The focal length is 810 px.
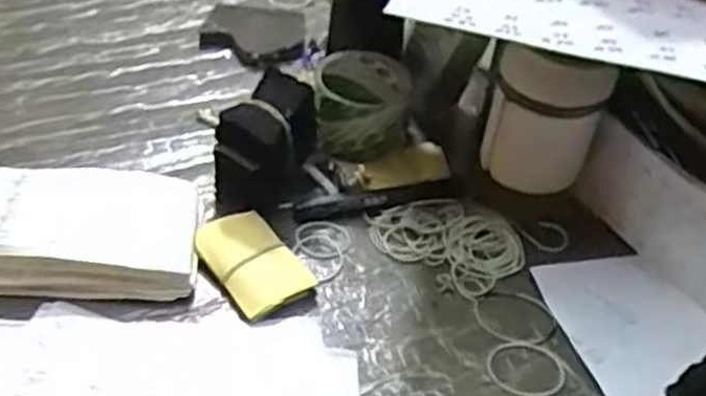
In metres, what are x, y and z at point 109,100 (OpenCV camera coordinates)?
(-0.233, -0.094, 0.764)

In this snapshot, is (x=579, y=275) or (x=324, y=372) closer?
(x=324, y=372)

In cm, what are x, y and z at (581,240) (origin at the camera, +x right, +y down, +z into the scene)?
(18.5, 3.5, 68.6)

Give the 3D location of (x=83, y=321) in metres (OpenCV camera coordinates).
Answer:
(-0.193, 0.088, 0.567)

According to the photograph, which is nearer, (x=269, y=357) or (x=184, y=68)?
(x=269, y=357)

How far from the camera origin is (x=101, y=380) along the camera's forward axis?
1.743 ft

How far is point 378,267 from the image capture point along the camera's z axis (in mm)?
643

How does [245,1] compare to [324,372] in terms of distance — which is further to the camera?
[245,1]

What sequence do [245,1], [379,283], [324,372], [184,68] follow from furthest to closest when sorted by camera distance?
[245,1], [184,68], [379,283], [324,372]

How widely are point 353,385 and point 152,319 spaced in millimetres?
153

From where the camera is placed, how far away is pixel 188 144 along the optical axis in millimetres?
722

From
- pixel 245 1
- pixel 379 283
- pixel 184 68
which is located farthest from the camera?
pixel 245 1

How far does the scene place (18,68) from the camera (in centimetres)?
77.8

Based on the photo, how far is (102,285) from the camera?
0.581 meters

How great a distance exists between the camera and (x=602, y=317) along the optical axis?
2.039 feet

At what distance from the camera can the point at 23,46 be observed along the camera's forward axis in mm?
813

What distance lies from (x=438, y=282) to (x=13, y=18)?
1.802 ft

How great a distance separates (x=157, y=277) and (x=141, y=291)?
0.016m

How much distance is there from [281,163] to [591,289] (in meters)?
0.258

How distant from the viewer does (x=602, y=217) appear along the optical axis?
689 mm

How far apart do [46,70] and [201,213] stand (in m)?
0.262

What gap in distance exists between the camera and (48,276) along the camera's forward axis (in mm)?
574

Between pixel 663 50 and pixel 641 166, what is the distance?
0.323ft
